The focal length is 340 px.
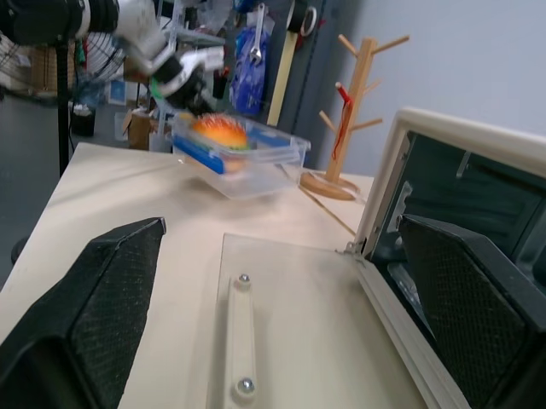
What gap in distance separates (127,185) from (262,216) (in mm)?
201

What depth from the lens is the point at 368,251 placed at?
1.184ft

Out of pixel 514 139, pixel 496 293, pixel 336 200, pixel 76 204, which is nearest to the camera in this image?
pixel 496 293

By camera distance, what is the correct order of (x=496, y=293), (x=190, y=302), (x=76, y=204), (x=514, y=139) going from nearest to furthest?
(x=496, y=293) < (x=514, y=139) < (x=190, y=302) < (x=76, y=204)

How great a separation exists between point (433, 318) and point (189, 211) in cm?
39.9

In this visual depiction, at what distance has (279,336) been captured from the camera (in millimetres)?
271

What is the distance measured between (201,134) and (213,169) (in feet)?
0.19

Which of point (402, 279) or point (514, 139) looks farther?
point (402, 279)

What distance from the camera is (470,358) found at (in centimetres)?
6.8

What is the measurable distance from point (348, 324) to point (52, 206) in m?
0.35

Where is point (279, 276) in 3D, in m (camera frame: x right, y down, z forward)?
(0.011, 0.076, 0.351)

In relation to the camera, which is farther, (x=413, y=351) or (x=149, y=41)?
(x=149, y=41)

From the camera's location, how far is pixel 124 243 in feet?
0.24

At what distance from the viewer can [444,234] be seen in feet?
0.25

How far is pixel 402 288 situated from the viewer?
1.055 feet

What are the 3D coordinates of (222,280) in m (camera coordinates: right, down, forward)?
(-0.044, 0.074, 0.320)

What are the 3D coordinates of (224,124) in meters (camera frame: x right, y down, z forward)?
(-0.061, -0.109, 0.469)

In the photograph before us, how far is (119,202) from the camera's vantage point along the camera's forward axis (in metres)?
0.43

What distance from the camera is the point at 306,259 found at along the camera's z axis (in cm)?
40.2

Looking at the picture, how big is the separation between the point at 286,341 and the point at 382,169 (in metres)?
0.19

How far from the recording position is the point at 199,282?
31.2cm

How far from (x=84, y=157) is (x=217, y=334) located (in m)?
0.42

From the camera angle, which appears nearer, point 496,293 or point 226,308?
point 496,293
